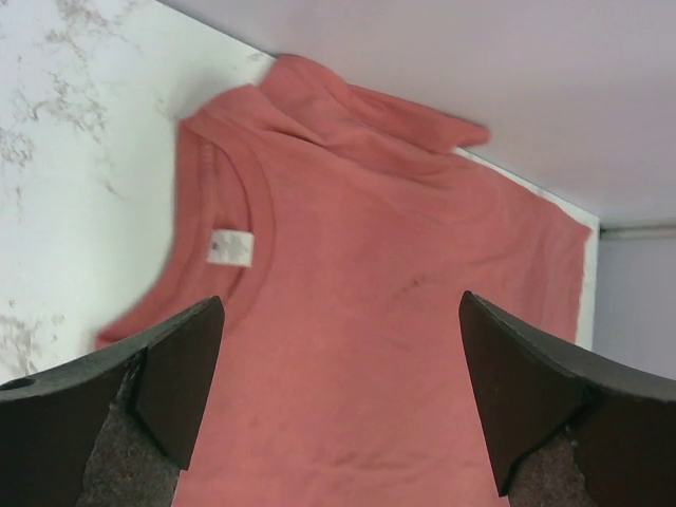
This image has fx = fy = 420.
Prompt: Give the white label's location relative to the fingertip point as (x, y, z) in centimetres; axes follow the camera with x right, y down, z forward.
Response: (-8.7, -2.4, 17.6)

